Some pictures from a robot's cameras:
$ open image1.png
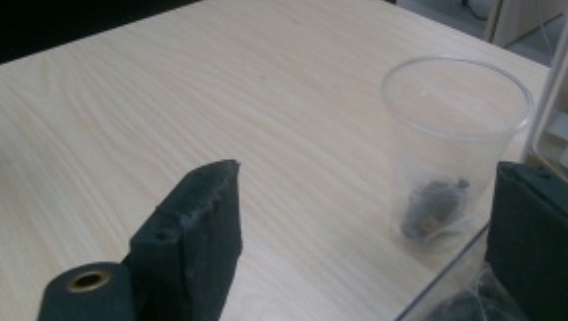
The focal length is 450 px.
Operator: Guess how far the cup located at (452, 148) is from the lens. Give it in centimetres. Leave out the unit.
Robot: 19.1
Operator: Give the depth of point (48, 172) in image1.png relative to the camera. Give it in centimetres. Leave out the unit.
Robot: 32.7
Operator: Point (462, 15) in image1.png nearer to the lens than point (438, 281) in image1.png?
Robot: No
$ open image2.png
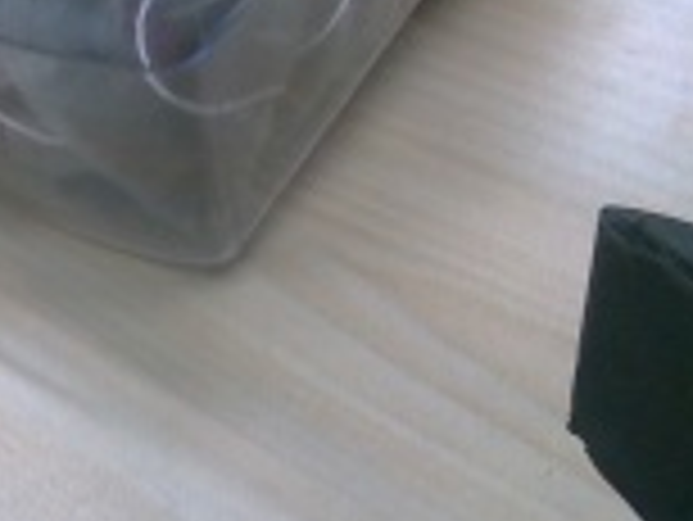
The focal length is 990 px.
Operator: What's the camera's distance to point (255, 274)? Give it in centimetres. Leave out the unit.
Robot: 19.1
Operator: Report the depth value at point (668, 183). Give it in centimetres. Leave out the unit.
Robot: 21.8
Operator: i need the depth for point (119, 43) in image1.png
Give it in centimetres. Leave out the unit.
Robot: 46.3
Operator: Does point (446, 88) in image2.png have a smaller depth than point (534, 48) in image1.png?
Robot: Yes
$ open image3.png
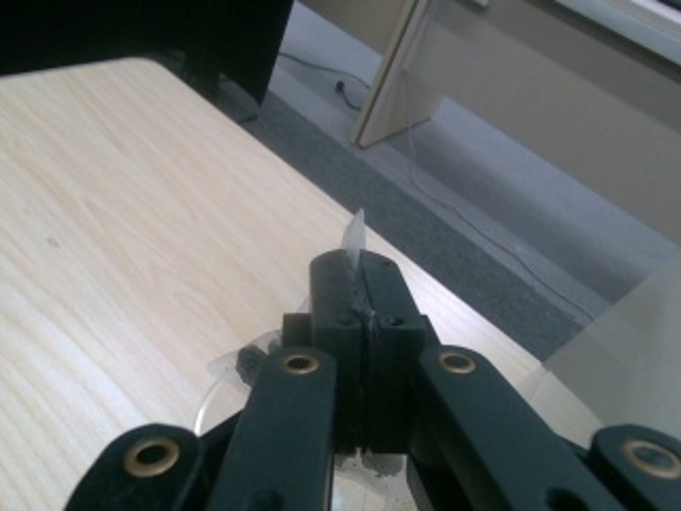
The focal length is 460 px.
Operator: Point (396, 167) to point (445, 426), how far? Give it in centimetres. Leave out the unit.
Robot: 164.0
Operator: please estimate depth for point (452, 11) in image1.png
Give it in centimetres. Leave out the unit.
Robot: 178.0
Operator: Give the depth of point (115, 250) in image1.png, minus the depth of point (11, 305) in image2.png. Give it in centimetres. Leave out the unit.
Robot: 9.1
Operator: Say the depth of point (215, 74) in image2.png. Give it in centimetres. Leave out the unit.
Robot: 14.3
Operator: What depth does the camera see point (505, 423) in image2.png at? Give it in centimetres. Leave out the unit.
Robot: 17.7
